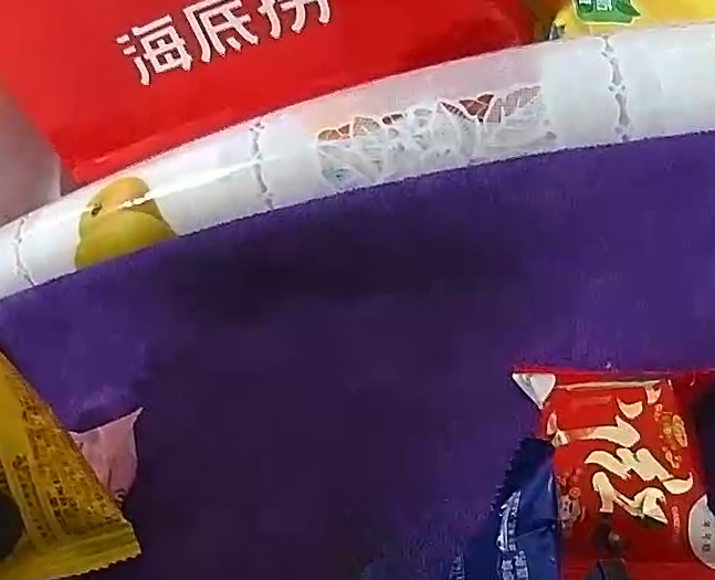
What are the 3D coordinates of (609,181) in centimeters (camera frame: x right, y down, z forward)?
(7.6, -3.5, 19.8)

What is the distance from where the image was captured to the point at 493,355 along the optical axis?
7.72 inches

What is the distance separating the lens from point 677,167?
0.19 meters

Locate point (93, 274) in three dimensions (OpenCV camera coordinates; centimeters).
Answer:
(-10.9, -0.9, 26.6)

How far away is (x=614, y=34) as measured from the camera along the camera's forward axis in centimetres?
20.6

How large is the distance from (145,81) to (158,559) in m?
0.20

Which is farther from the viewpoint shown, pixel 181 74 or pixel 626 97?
pixel 181 74

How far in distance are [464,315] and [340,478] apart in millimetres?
64

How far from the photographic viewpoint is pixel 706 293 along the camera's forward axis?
170mm

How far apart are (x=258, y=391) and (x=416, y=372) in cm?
5.6

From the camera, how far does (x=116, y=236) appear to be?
25.8 centimetres

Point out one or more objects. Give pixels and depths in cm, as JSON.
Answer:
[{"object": "red pack", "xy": [634, 482], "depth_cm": 13.2}]

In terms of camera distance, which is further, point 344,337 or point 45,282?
point 45,282

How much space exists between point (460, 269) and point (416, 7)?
0.10 m

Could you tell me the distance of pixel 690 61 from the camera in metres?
0.19

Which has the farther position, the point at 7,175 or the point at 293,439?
the point at 7,175

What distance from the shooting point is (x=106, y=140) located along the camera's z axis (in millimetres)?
309

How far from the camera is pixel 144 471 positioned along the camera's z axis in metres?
0.22
